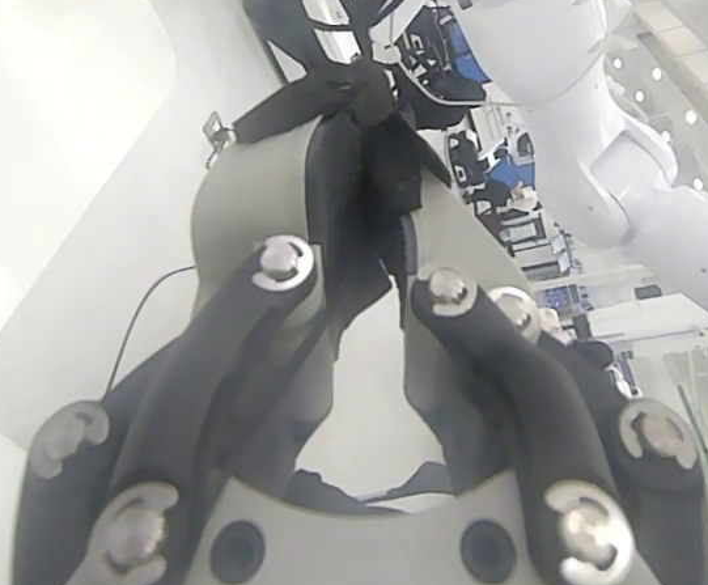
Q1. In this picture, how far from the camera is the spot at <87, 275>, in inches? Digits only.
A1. 52.2

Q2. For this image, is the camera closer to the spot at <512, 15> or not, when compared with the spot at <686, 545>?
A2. No.

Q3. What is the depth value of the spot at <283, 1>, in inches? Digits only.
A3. 83.3

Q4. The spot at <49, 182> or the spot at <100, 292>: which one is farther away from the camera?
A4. spot at <100, 292>

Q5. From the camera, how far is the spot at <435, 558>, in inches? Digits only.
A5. 2.8

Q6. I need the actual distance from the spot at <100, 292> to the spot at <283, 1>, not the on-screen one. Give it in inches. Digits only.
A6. 54.8

